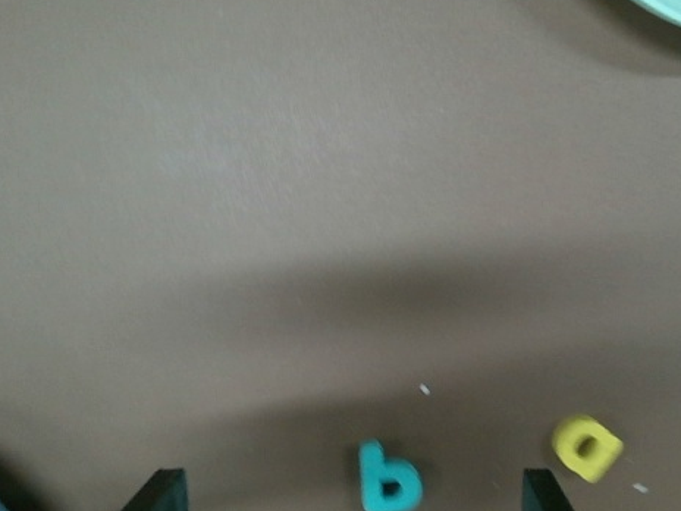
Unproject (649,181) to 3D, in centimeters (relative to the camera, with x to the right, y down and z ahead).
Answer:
(13.6, -3.3, 23.8)

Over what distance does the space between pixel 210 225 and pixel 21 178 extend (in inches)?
3.00

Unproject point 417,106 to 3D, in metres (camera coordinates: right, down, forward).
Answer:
(0.032, -0.062, 0.236)

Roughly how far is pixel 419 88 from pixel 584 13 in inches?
3.07

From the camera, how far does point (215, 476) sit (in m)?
0.248

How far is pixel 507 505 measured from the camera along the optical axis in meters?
0.249

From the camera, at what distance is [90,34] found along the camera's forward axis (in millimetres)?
234

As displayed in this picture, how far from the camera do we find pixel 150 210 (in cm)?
24.0

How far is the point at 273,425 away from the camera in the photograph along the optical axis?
0.247m

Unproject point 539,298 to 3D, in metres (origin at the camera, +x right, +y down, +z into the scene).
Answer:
(0.087, 0.019, 0.242)

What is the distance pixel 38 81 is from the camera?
23.6 cm

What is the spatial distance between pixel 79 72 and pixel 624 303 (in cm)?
24.7

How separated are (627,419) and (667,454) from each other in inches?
1.05

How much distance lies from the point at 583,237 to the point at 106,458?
225 millimetres

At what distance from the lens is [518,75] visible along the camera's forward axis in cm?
23.5

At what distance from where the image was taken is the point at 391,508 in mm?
240

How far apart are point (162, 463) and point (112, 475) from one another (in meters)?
0.021

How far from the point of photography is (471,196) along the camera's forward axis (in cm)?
23.9
